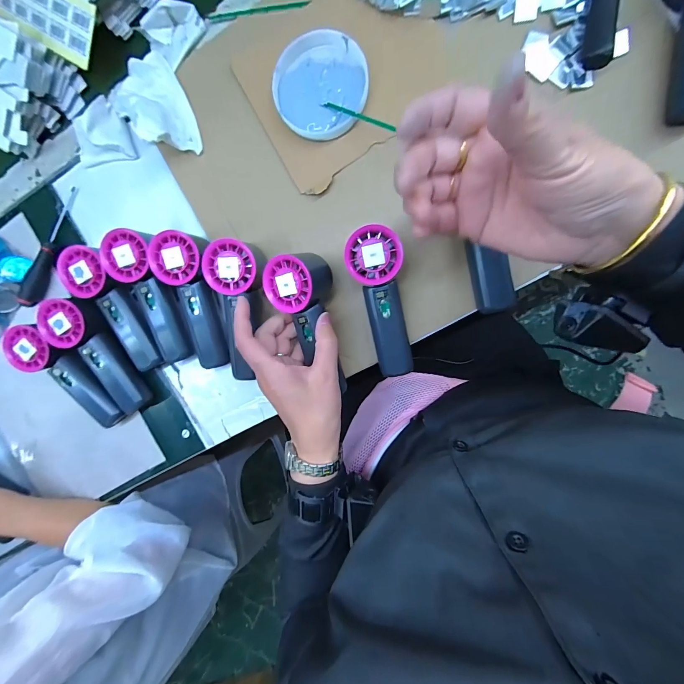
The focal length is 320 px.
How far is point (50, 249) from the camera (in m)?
0.400
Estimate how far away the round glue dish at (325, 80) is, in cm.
34.3
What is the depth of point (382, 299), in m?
0.319
